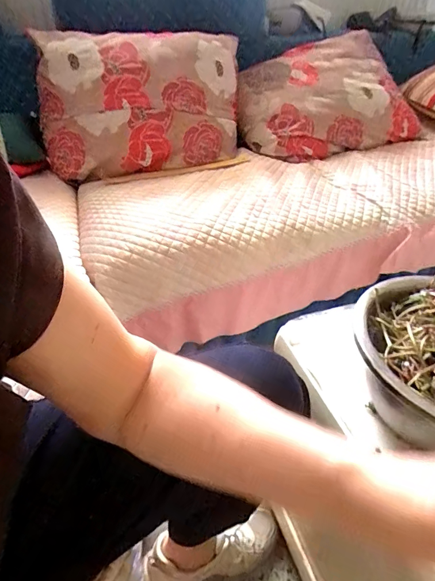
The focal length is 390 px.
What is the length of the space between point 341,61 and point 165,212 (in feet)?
3.03

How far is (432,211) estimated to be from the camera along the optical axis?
1031mm

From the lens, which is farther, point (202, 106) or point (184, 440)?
point (202, 106)

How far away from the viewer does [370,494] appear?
215 millimetres

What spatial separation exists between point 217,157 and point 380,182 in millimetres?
502

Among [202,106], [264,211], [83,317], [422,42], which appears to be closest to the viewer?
[83,317]

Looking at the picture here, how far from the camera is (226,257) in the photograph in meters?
0.89

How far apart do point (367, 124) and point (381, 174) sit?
1.221 ft

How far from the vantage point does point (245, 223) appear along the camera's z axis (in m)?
0.93

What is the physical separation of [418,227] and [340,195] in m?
0.21

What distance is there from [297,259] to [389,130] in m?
0.79

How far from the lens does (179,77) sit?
1163mm

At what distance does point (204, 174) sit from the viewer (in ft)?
3.86

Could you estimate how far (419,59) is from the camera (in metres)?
1.82

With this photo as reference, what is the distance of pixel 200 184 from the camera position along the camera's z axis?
1.13 m

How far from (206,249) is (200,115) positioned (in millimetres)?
554

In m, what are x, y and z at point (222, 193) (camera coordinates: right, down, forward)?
(0.013, -0.266, 1.065)

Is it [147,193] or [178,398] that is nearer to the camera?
[178,398]

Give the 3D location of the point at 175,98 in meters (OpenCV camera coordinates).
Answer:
(-0.128, -0.582, 1.171)

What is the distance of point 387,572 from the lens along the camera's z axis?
679 millimetres

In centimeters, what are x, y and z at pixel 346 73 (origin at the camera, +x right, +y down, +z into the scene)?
(45.0, -75.7, 134.9)

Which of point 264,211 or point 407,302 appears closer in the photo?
point 407,302

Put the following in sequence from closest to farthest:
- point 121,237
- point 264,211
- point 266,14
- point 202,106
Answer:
1. point 121,237
2. point 264,211
3. point 202,106
4. point 266,14
